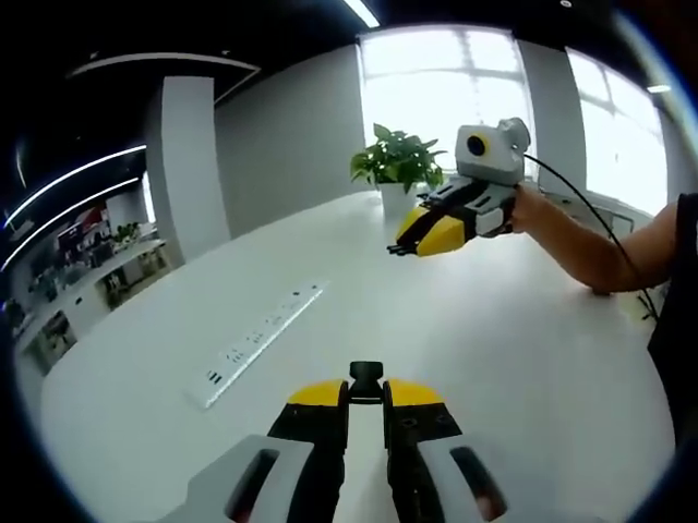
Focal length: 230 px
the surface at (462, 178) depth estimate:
232 mm.
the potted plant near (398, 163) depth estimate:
700 mm.
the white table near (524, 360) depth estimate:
198 mm.
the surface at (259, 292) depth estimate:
401 mm.
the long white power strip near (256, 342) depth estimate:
275 mm.
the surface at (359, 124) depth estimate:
1992 mm.
